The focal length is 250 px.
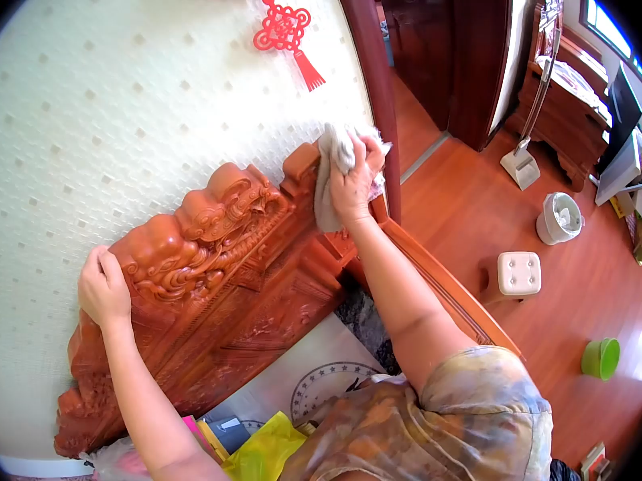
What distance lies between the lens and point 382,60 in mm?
346

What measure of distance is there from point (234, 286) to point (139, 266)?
0.620 feet

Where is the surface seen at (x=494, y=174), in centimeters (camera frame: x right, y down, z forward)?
(113.2, -43.7, 127.3)

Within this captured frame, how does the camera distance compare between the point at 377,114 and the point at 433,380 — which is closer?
the point at 433,380

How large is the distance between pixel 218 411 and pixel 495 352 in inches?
47.66

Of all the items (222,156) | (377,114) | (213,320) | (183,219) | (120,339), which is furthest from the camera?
(377,114)

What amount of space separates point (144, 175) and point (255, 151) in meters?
0.174

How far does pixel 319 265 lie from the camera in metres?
0.554

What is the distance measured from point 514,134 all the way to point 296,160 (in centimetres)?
203.4

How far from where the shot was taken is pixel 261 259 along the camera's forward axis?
1.328 feet

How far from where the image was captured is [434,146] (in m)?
1.450

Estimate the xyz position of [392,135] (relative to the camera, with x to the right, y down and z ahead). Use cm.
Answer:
(17.5, -25.7, 54.8)

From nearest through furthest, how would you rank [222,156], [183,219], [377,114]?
[183,219] < [222,156] < [377,114]

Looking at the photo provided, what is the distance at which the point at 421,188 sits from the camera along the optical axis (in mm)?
1349

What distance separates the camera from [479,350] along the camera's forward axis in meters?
0.187

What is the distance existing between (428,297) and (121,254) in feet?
1.280

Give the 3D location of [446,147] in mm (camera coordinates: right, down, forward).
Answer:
(852, -635, 1432)

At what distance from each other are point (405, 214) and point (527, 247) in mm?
826

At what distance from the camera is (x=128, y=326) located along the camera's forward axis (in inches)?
8.20

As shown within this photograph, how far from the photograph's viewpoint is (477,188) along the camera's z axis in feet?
4.143

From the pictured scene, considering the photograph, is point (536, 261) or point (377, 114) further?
point (536, 261)

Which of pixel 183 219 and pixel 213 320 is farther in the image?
pixel 213 320

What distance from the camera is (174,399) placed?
53.3 centimetres
